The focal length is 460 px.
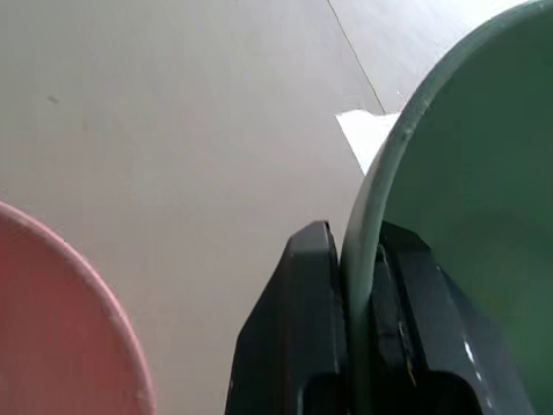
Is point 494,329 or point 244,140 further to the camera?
point 244,140

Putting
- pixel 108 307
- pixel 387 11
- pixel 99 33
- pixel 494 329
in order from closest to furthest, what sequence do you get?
pixel 494 329 < pixel 108 307 < pixel 99 33 < pixel 387 11

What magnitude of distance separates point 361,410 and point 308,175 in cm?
17.6

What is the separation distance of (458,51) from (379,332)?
0.05m

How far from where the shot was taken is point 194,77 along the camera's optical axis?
230mm

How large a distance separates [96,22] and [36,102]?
0.05 metres

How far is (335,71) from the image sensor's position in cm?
27.6

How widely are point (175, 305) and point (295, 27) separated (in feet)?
0.60

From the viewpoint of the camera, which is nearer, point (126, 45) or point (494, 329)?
point (494, 329)

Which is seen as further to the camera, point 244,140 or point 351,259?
point 244,140

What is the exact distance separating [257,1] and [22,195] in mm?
176

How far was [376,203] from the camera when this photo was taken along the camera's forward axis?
0.07m

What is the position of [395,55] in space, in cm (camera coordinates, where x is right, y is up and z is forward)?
(8.3, 10.6, 30.9)

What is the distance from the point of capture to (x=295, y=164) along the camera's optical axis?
235 mm

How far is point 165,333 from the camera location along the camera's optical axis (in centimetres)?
17.3

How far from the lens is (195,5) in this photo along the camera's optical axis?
25.1cm

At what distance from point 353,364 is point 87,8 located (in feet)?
0.72

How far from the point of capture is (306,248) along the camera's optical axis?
3.02 inches

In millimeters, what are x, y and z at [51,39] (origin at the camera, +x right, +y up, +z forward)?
(-102, 76, 208)

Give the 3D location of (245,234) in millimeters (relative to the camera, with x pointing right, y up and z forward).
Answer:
(-14, -12, 208)

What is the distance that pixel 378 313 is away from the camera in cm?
6.6

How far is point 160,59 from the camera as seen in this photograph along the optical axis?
0.23 metres

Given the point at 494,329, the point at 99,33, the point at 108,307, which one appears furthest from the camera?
the point at 99,33
